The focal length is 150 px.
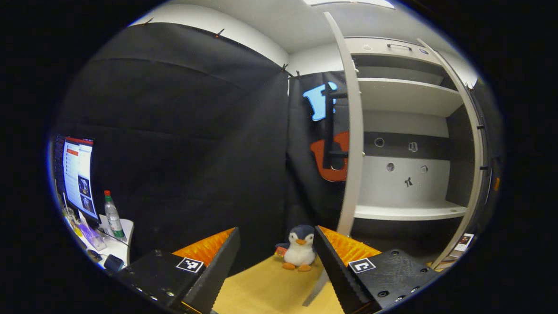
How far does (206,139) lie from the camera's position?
622 millimetres

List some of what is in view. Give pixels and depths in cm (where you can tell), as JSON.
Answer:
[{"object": "small bottle", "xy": [112, 217]}, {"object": "penguin plush", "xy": [300, 249], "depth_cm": 44.7}, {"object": "open cabinet shelves", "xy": [409, 211]}, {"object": "wooden table", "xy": [270, 284]}, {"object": "monitor", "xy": [77, 174]}]

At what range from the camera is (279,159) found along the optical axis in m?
0.991

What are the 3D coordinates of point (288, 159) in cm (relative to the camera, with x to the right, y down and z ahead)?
(6.7, 1.7, 108.5)

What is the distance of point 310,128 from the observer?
1065mm

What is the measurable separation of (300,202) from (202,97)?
1.019 m

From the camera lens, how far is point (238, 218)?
2.404 ft

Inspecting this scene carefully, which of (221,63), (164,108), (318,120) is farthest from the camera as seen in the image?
(318,120)

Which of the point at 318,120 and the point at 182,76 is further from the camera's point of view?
the point at 318,120

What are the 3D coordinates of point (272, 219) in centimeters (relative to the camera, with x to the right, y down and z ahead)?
(-4.6, 48.1, 93.1)

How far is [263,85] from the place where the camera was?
88.0 cm

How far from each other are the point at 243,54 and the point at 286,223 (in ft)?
4.589

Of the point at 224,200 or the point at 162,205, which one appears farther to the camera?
the point at 224,200

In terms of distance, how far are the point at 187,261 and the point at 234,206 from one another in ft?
2.346

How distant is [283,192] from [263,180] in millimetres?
217

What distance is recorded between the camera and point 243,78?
2.481 ft

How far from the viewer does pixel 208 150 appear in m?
0.631

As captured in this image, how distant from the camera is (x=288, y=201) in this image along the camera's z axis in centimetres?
107.2
